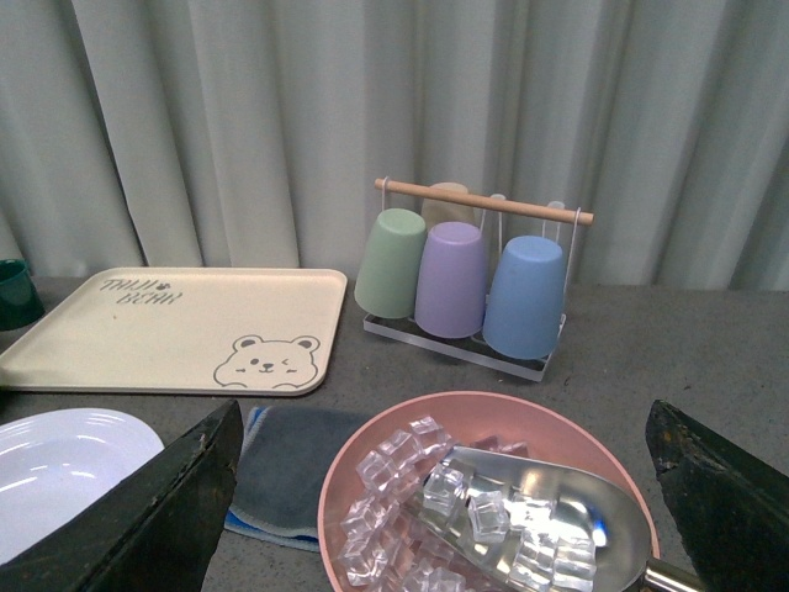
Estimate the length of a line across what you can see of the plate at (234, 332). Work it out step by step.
Physical size ≈ 38.9 cm
Edge pixels: (33, 328), (335, 334)
Size in pixels = √((335 − 33)² + (334 − 328)²) = 302 px
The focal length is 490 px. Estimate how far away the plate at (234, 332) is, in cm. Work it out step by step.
Distance from the camera = focal length × physical size ÷ size in pixels = 490 × 38.9 ÷ 302 = 63.1 cm
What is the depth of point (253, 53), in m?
0.577
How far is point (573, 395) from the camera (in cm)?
52.8
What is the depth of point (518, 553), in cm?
28.2
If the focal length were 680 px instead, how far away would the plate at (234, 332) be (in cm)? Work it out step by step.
Distance from the camera = focal length × physical size ÷ size in pixels = 680 × 38.9 ÷ 302 = 87.6 cm
